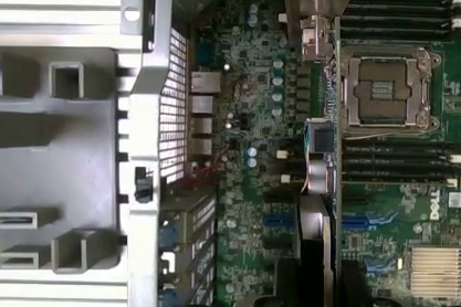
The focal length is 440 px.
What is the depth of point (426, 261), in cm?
38.0
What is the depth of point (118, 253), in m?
0.408
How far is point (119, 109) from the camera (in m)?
0.406
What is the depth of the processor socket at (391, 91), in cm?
38.1
